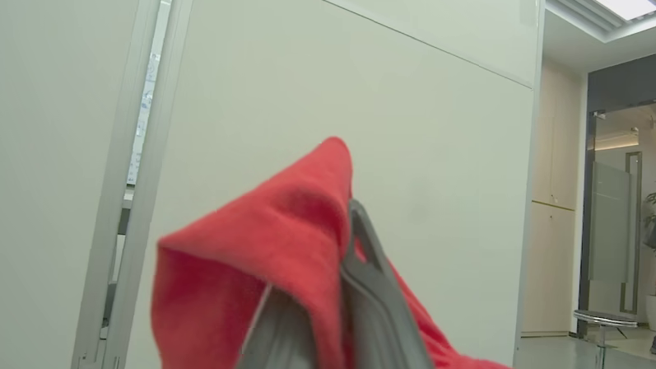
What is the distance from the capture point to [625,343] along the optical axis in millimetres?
3406

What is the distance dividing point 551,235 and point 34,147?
3.844m

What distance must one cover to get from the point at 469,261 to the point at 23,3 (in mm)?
1076

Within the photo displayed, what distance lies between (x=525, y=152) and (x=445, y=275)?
449 millimetres

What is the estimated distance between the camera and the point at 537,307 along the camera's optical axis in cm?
337.2

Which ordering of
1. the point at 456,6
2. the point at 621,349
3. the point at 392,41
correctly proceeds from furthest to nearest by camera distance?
1. the point at 621,349
2. the point at 456,6
3. the point at 392,41

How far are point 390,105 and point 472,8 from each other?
43.2cm

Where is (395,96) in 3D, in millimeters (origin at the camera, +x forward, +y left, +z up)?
(976, -163, 212)

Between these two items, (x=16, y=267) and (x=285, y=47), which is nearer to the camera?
(x=16, y=267)

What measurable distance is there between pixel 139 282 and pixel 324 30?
0.635 metres

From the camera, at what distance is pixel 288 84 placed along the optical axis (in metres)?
0.839

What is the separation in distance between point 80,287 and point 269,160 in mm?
393

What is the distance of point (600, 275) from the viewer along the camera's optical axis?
12.183 feet

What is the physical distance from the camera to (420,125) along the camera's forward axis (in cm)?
100.4

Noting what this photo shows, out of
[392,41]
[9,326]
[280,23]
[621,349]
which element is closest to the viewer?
[9,326]

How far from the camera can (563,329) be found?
3.514m

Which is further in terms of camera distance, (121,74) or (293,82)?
(293,82)

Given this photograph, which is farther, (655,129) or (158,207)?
(655,129)

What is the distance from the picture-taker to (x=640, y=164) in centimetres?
363.6

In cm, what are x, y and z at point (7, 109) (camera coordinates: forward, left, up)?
(60.1, 49.6, 11.7)

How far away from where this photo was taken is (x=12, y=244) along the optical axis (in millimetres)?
603

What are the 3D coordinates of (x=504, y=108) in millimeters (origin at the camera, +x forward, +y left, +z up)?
(1160, -505, 219)

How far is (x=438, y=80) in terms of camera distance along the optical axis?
1.047 meters
